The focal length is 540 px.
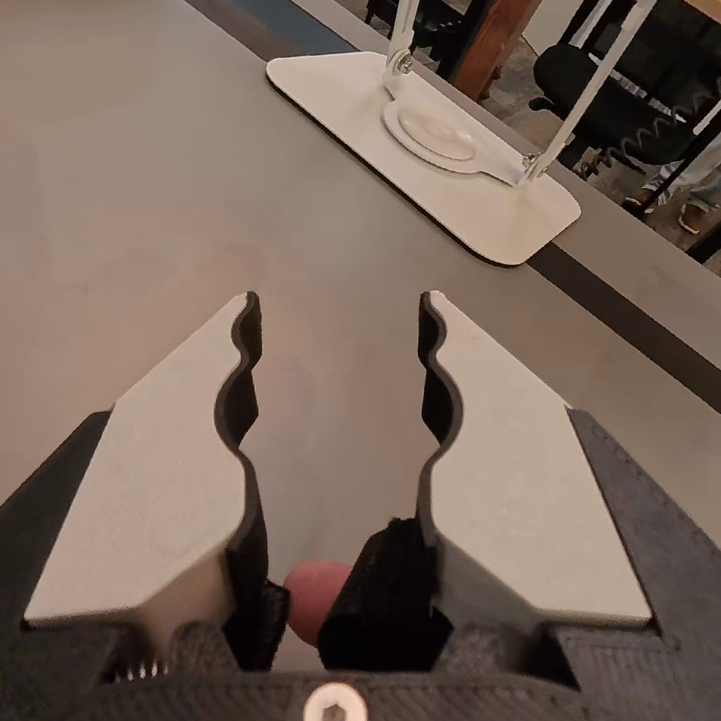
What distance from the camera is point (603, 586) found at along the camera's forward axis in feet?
0.220

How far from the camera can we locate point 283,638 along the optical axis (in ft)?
0.512

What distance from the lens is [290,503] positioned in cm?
18.3

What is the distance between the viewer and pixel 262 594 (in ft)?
0.515

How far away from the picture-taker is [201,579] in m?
0.066

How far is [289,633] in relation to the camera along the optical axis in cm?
15.7

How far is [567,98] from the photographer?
5.249 feet

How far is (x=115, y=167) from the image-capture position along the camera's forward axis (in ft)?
0.814

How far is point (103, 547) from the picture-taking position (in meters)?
0.068

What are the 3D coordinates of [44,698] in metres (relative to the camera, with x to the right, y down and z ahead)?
(-0.032, 0.034, 0.054)

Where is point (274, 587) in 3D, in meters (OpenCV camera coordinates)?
(-0.026, 0.068, 0.160)
